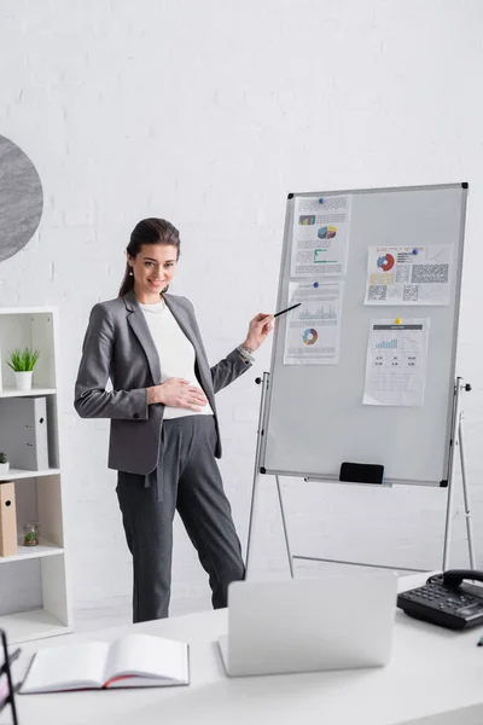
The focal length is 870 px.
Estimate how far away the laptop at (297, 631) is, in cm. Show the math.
Endpoints: (219, 640), (393, 627)
True size ~ 28.2 cm
Size in the image = sqrt((393 - 219)**2 + (640 - 627)**2) = 174 px
Depth = focal length * true size / size in the image = 870 * 28.2 / 174 = 141.0 cm
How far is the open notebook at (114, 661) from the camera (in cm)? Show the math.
Endpoints: (27, 668), (189, 659)
True size ~ 26.3 cm
Size in the image = sqrt((189 - 27)**2 + (668 - 659)**2) = 162 px
Depth = focal length * true size / size in the image = 870 * 26.3 / 162 = 141.2 cm
